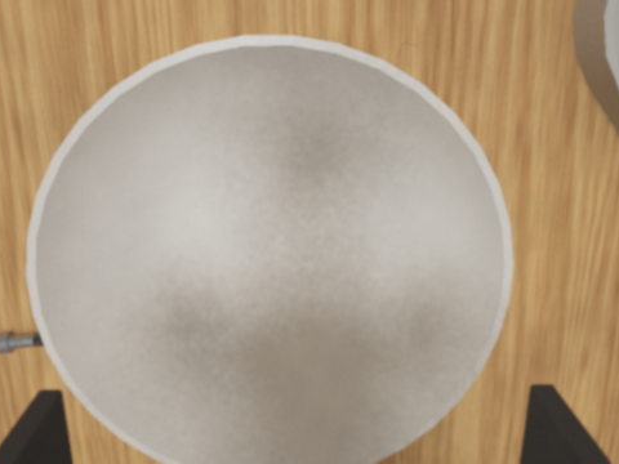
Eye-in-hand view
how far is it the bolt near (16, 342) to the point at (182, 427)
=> 8.0 centimeters.
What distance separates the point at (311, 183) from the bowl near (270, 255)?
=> 3.5 centimeters.
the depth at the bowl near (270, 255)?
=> 24.4 centimeters.
